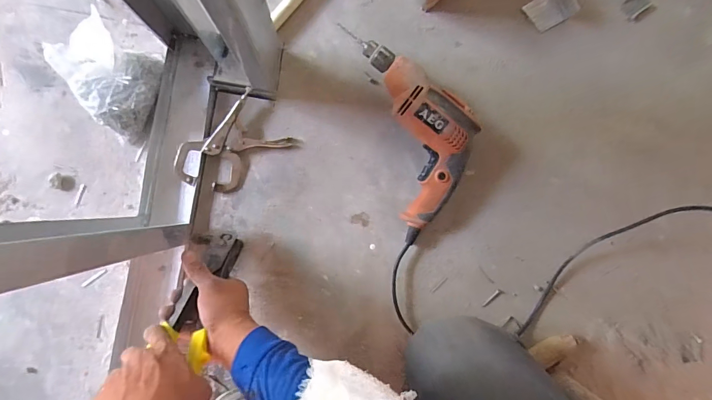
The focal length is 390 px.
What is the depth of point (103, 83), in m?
0.502
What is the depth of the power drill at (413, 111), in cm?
58.9
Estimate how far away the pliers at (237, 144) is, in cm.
58.1
